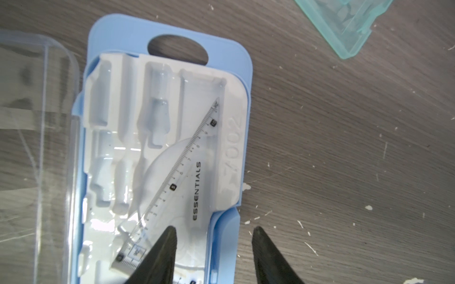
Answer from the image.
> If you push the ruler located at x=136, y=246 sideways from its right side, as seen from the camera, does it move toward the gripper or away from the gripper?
away from the gripper
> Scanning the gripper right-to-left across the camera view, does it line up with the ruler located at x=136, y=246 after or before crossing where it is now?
after
